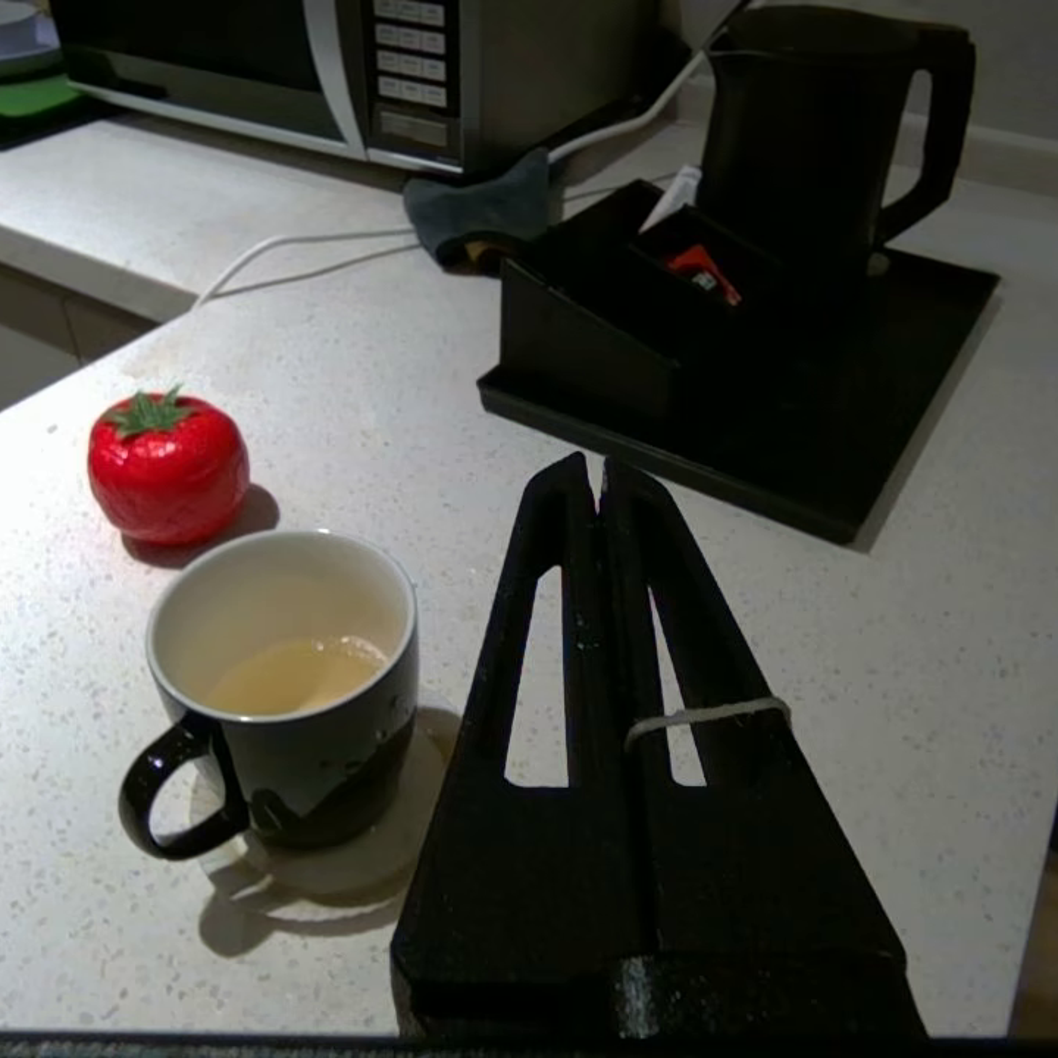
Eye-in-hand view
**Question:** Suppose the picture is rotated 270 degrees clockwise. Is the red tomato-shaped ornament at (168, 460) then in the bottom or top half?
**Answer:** Bottom.

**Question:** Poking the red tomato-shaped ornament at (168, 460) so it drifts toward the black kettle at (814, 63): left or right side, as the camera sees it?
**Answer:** Left.

